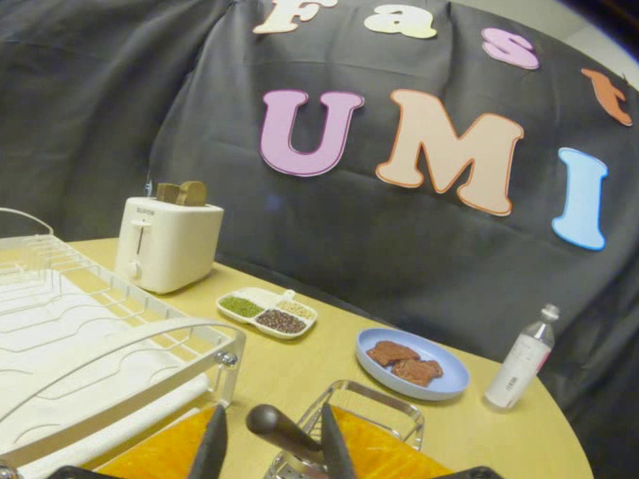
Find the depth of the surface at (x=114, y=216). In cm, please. 87.9 centimeters
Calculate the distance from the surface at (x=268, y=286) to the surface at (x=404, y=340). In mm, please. 335 millimeters
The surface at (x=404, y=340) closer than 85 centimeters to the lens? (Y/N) Y
